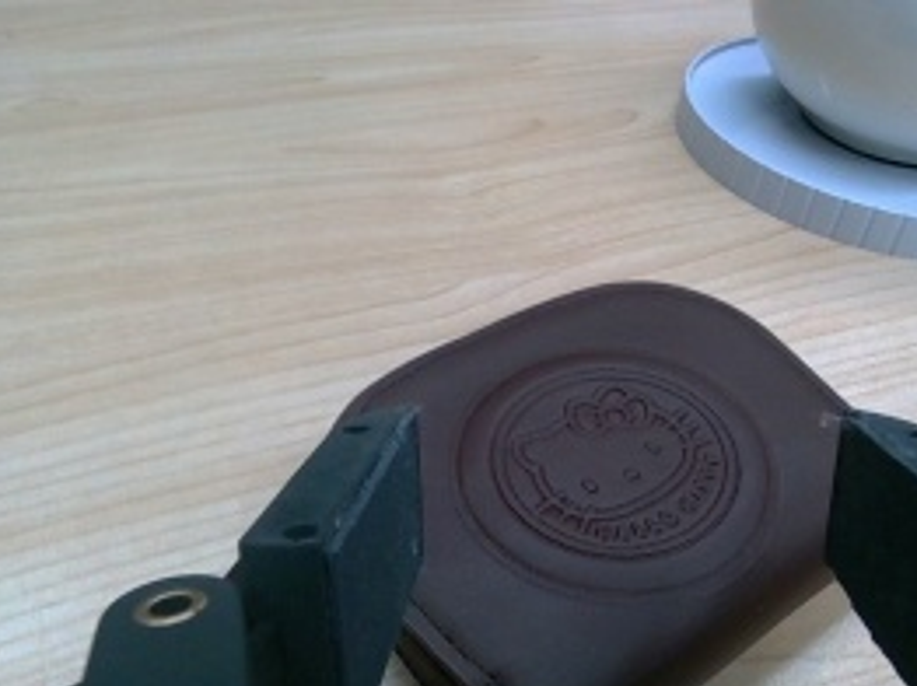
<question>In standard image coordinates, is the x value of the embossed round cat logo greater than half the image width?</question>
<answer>Yes</answer>
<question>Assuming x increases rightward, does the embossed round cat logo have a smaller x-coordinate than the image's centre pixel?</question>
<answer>No</answer>
